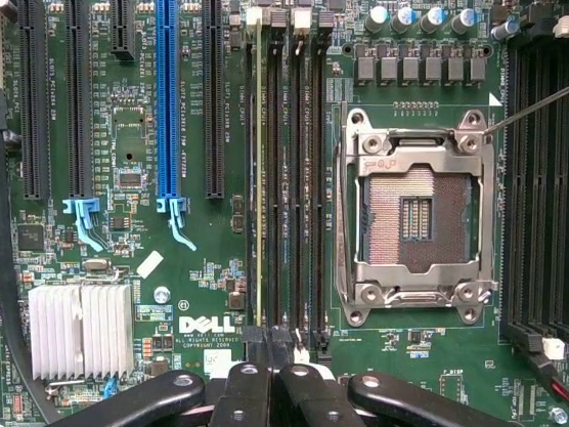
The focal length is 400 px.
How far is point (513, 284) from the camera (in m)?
0.19
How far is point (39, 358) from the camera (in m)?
0.18
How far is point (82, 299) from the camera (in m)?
0.18
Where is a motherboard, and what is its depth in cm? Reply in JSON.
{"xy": [179, 271], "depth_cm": 19.3}
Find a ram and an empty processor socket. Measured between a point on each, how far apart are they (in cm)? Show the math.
Ram: pixel (260, 169), depth ≈ 18.7 cm
Empty processor socket: pixel (420, 220), depth ≈ 19.2 cm
Difference in the image plane ≈ 8.0 cm
Depth difference = 19.2 − 18.7 = 0.5 cm
Distance = √(difference in the image plane² + depth difference²) = √(8.0² + 0.5²) = 8.0 cm
